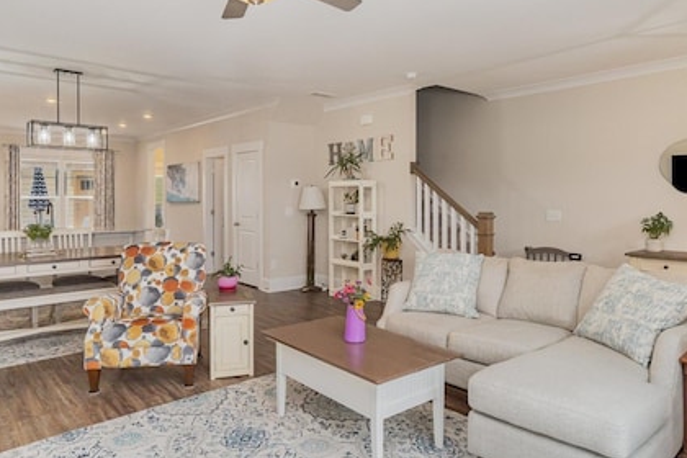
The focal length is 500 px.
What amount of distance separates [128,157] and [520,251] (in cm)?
882

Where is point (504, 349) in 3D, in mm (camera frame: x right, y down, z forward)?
(948, 702, 2952)

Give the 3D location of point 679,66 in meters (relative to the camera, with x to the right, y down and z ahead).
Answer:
(3.22, -1.56, 4.69)

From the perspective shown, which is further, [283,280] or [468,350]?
[283,280]

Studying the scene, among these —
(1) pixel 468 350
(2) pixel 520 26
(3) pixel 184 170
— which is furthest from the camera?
(3) pixel 184 170

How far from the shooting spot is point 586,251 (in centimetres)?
550

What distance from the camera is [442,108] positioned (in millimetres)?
7119

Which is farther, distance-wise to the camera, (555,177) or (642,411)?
(555,177)

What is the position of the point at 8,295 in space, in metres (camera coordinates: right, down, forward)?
(-2.78, 0.55, 4.23)

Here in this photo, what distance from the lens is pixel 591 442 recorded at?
2.00m

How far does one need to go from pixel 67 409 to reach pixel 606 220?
518 cm

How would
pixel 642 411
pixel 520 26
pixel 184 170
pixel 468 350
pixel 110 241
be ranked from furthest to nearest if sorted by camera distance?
pixel 184 170
pixel 110 241
pixel 520 26
pixel 468 350
pixel 642 411

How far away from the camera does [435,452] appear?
8.77 feet

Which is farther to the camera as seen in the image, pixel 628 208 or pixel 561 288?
pixel 628 208

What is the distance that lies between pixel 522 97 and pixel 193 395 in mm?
4964

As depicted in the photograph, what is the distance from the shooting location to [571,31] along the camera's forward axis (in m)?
3.90

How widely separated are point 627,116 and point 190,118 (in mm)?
6497

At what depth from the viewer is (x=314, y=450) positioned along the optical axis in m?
2.69

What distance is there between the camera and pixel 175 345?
350 centimetres

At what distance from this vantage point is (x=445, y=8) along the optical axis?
11.3 feet

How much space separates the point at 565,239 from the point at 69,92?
21.0 feet

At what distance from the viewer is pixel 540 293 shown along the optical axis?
11.1 ft

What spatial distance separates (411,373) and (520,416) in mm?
533
